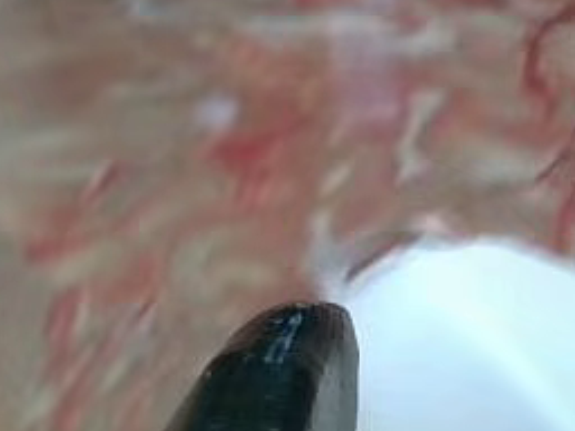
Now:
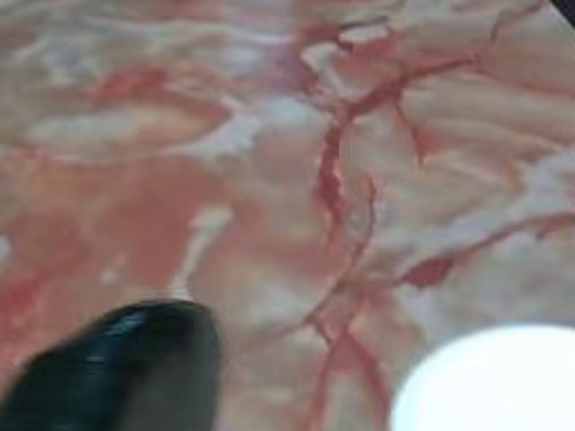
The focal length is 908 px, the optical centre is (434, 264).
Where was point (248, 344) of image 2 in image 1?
[485, 194]
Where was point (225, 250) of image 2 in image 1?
[446, 123]
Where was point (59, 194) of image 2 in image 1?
[274, 74]
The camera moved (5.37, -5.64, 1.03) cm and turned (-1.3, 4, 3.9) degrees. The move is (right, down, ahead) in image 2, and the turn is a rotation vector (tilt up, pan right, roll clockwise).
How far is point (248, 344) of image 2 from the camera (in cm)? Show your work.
In image 1: (485, 194)
Lens distortion: small
With the camera's turn undone = (485, 194) rotated by (1.3, -4, -3.9) degrees = (416, 172)
Disparity in y = 172 - 344 = -172 px
Pixels from centre = 172 - 264 = -92 px
Depth = (focal length * move down - pixels from centre * move ahead) / disparity = (908 * (-5.64) - (-92) * 1.03) / (-172) = (-5121.12 - (-94.76)) / (-172) = -5026.36 / (-172) = 29.2 cm
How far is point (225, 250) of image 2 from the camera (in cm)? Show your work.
In image 1: (446, 123)
Lens distortion: small
With the camera's turn undone = (446, 123) rotated by (1.3, -4, -3.9) degrees = (372, 103)
Disparity in x = 372 - 225 = 147 px
Pixels from centre = 372 - 434 = -62 px
Depth = (focal length * move right - pixels from centre * move ahead) / disparity = (908 * 5.37 - (-62) * 1.03) / 147 = (4875.96 - (-63.86)) / 147 = 4939.82 / 147 = 33.6 cm
